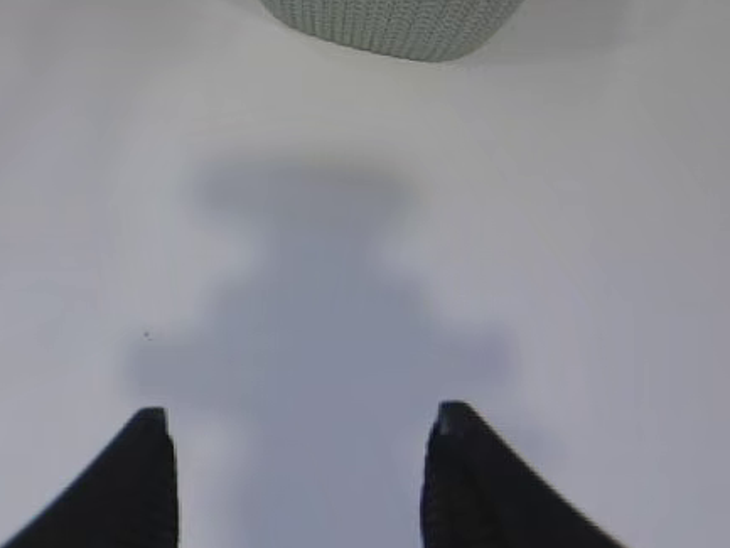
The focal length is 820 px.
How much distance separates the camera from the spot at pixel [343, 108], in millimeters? 417 millimeters
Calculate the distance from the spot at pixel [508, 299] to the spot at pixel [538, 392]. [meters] 0.045 meters
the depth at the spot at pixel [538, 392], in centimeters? 38.3 centimeters
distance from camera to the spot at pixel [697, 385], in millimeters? 393 millimeters
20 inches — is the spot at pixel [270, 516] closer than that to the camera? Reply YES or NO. YES
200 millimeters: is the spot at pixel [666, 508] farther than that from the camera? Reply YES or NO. YES
